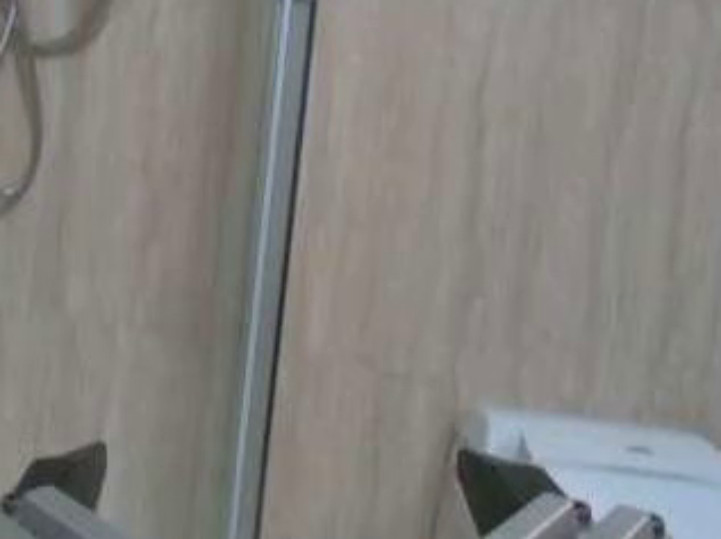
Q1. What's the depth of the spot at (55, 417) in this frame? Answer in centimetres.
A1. About 128.4 cm from the camera.

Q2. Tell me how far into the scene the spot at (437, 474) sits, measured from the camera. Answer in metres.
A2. 1.473 m.

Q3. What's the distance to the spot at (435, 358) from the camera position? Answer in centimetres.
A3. 145.7 cm, roughly.

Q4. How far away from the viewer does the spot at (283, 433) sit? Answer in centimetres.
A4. Looks like 138.4 cm.

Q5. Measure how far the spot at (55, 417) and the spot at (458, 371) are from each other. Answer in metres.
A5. That's roughly 0.750 m.

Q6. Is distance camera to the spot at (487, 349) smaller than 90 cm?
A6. no

